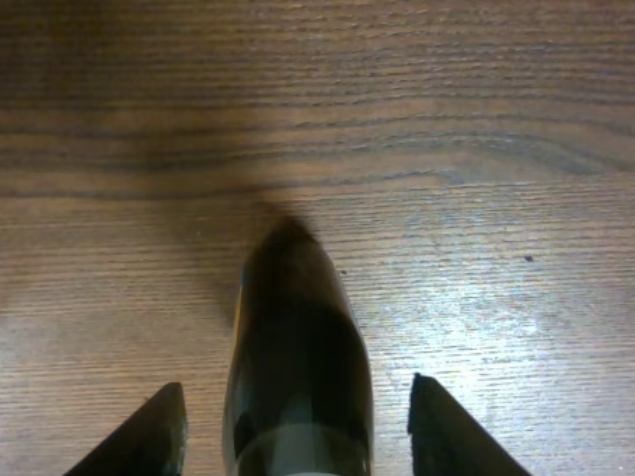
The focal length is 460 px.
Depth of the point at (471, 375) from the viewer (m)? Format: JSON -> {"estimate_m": 0.184}
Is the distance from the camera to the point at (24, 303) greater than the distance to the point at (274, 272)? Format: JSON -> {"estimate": true}
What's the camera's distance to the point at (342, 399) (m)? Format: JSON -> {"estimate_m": 0.086}
